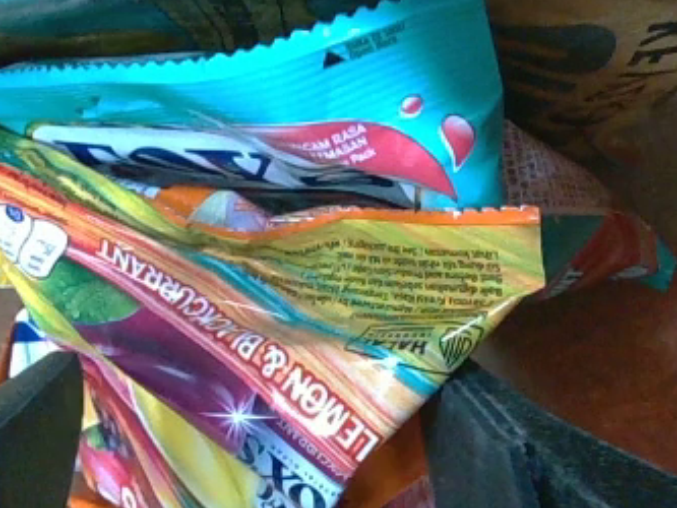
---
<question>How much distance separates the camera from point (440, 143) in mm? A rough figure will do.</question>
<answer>105 mm</answer>
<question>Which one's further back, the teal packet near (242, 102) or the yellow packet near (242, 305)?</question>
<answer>The yellow packet</answer>
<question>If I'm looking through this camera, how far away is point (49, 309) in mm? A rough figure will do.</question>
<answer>144 mm</answer>
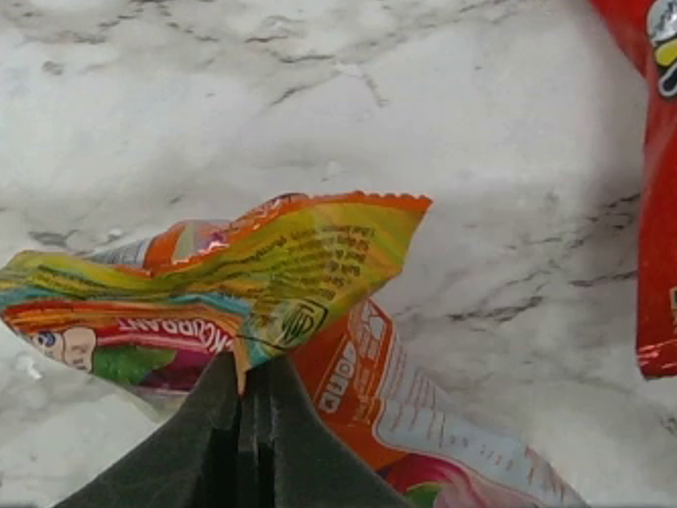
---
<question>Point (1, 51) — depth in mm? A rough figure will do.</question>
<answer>280 mm</answer>
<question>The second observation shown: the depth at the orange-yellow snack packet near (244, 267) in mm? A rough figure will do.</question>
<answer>143 mm</answer>
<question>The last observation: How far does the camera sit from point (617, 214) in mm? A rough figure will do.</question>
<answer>263 mm</answer>
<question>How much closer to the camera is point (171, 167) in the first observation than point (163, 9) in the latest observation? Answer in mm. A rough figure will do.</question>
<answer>147 mm</answer>
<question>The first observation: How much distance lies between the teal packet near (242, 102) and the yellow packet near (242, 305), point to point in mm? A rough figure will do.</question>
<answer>35 mm</answer>
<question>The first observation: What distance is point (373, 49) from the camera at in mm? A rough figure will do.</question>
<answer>98 mm</answer>
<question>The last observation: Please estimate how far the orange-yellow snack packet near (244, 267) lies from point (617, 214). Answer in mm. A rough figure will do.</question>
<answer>161 mm</answer>
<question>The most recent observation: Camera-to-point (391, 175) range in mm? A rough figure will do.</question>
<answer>269 mm</answer>
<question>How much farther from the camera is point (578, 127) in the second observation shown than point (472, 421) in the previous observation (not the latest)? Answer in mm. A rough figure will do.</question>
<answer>151 mm</answer>
